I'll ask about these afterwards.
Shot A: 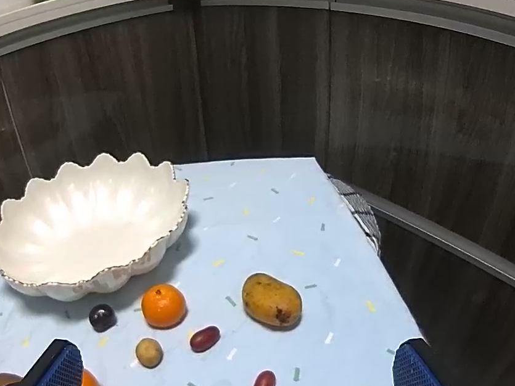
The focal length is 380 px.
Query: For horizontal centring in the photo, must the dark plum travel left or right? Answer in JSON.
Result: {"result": "right"}
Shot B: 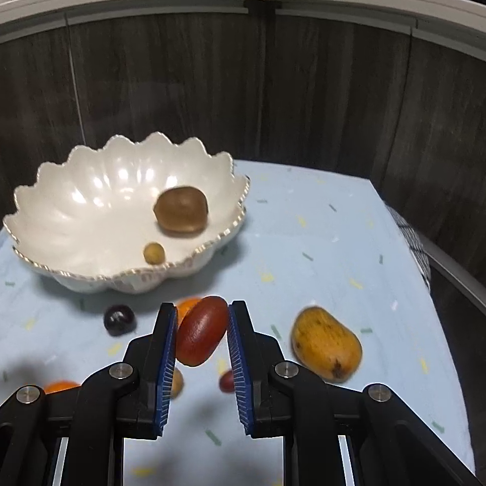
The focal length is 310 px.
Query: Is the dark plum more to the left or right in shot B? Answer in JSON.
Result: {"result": "left"}
